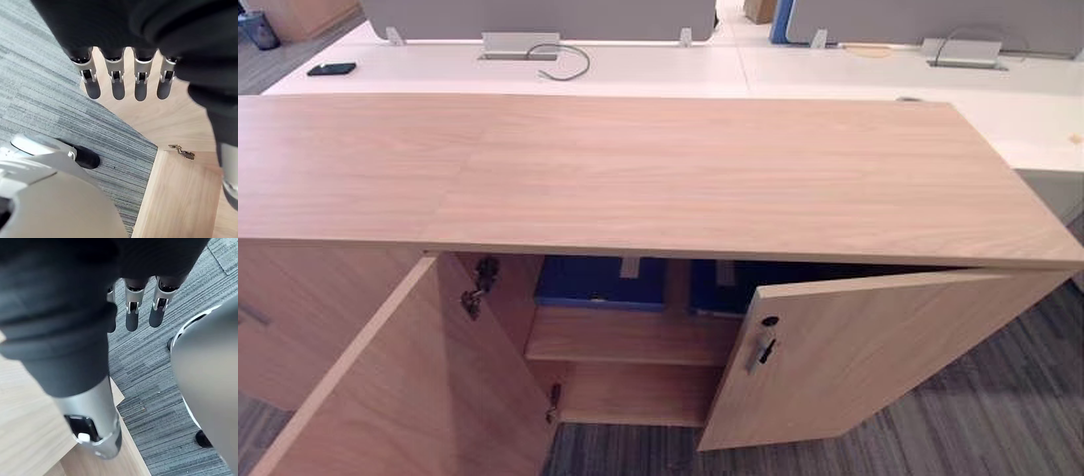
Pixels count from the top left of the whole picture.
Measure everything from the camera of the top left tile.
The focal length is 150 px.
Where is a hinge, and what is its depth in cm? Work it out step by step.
Pixel: (182, 152)
Endpoints: (170, 145), (194, 158)
Span in the image = sqrt((194 - 170)^2 + (158 - 145)^2) = 27 px
Physical span ≈ 10.2 cm
Depth = focal length * physical span / span in the image = 150 * 10.2 / 27 = 56.7 cm
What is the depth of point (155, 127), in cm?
49.0
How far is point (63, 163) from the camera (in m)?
0.15
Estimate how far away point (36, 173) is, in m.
0.11
